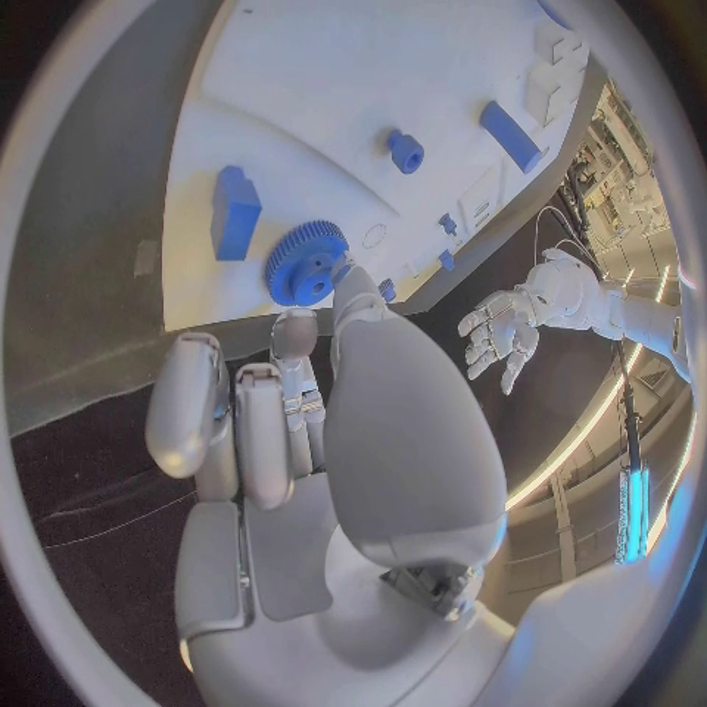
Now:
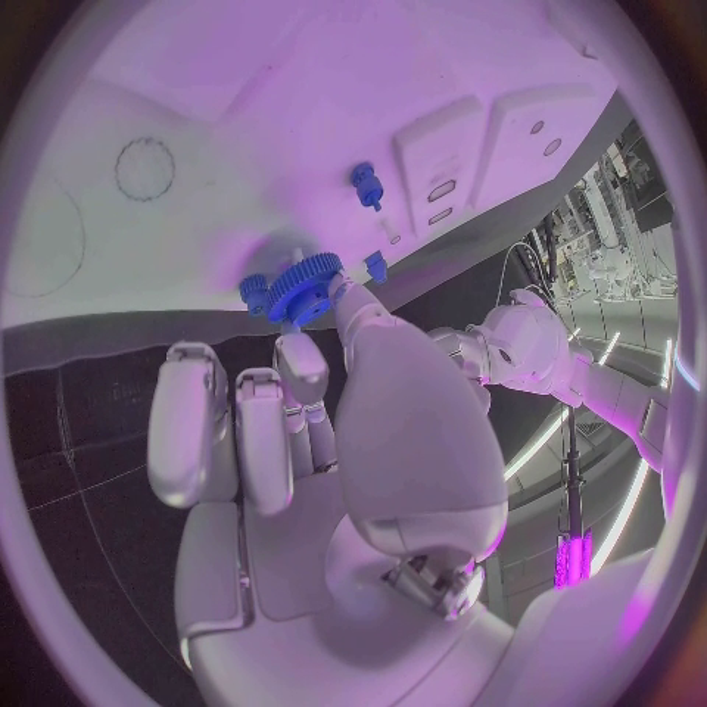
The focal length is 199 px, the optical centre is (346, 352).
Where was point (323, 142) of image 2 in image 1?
[432, 209]
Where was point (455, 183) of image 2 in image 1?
[489, 200]
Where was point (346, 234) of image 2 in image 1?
[433, 244]
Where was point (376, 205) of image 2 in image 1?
[454, 231]
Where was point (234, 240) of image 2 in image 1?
[387, 258]
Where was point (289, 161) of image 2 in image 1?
[419, 219]
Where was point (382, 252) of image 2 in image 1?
[449, 248]
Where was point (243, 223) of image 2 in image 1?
[394, 249]
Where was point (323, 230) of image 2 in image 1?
[423, 245]
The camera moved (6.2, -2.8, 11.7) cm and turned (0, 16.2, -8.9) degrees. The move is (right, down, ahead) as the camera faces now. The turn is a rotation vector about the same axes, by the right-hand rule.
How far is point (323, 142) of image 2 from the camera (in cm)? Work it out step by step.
Same point in image 1: (432, 209)
Lens distortion: too large to triangulate
Estimated depth ≈ 6.9 cm
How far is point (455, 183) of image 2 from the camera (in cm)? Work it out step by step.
Same point in image 1: (489, 200)
Lens distortion: too large to triangulate
Estimated depth ≈ 11.6 cm
